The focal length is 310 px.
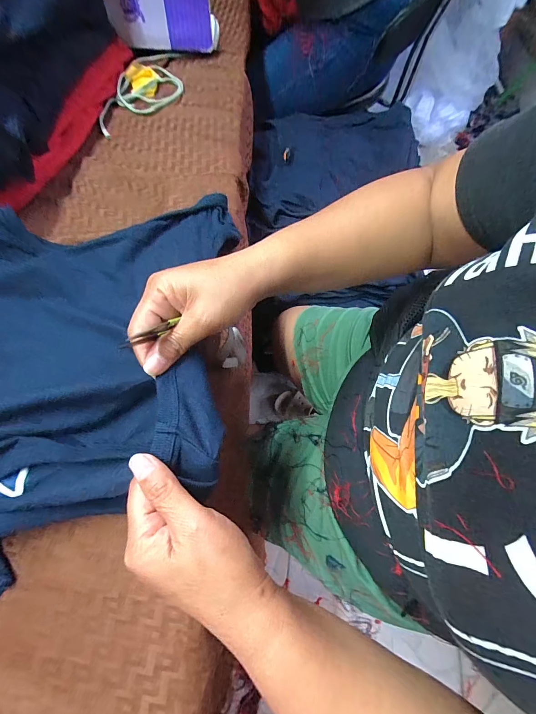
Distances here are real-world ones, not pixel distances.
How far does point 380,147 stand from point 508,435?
854 mm

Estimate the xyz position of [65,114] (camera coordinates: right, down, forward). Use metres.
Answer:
(-0.312, -0.374, 0.480)

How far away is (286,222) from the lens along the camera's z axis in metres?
0.633

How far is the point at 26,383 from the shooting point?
0.273 meters

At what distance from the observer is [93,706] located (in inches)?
9.10

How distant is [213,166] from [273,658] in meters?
0.549

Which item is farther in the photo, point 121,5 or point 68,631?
point 121,5

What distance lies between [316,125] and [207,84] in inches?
12.41

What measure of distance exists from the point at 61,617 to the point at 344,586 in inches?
11.30

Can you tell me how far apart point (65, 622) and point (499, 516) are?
1.073 ft

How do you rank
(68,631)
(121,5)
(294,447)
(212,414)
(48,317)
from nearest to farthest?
(212,414) < (68,631) < (48,317) < (294,447) < (121,5)

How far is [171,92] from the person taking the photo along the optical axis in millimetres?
541

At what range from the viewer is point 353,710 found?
159 millimetres

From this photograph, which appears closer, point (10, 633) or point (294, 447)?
point (10, 633)

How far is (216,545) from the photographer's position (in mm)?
170

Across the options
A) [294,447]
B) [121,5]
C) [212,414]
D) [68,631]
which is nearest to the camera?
[212,414]

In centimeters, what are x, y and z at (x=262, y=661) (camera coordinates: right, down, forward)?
(-0.3, 15.7, 16.1)

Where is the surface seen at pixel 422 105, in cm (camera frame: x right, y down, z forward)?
(66.5, -108.5, 134.1)

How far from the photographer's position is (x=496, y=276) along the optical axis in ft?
0.565

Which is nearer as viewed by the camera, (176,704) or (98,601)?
(176,704)

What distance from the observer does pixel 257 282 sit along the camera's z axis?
23.4cm

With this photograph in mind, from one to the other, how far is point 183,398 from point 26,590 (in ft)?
0.739

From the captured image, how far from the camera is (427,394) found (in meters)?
0.199
